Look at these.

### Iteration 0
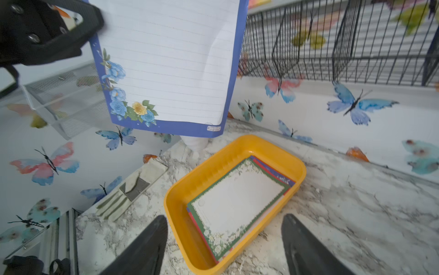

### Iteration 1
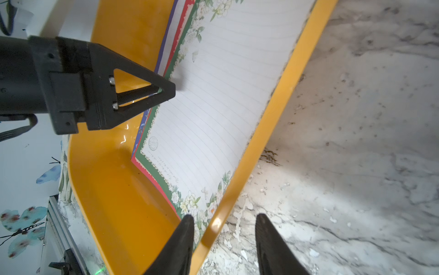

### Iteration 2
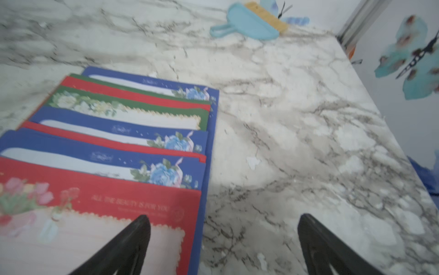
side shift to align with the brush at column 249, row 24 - 0.05 metres to the right
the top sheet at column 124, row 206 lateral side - Left
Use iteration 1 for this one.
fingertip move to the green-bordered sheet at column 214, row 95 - 0.01 metres to the left / 0.05 metres up / 0.10 metres forward
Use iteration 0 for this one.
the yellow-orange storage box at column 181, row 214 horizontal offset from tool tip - 0.12 metres to the left
